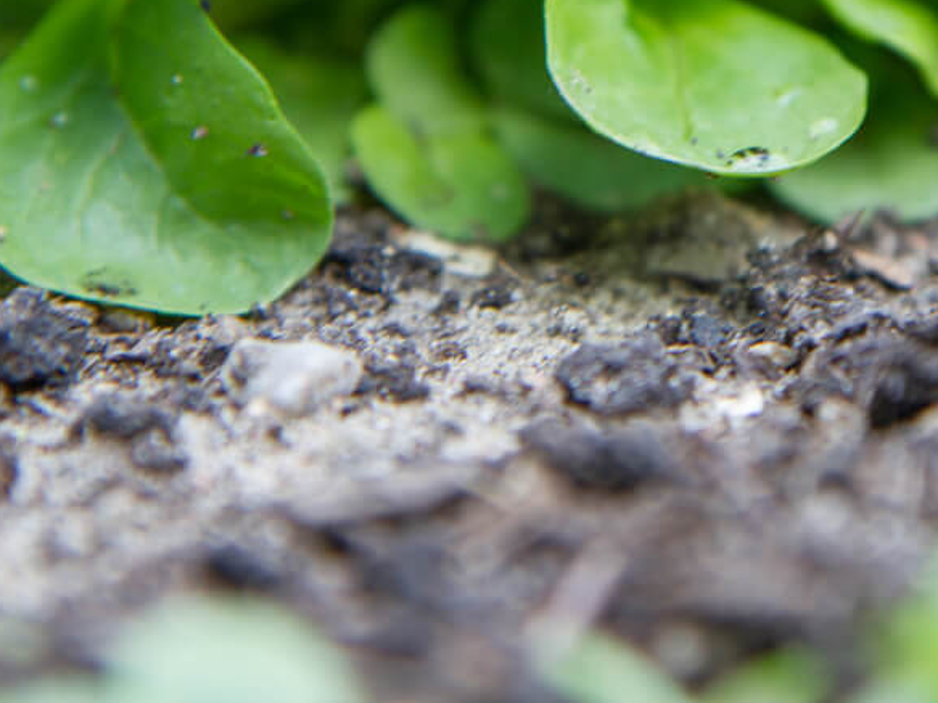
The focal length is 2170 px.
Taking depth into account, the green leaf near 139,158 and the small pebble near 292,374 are 1.1 in apart.
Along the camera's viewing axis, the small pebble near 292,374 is 6.0 in out.
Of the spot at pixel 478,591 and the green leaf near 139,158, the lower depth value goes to the spot at pixel 478,591.
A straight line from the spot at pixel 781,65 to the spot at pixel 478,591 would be 2.4 in long.
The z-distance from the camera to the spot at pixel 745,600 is 4.8 in.
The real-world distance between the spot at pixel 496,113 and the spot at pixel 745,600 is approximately 3.0 in.
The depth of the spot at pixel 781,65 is 6.8 in.
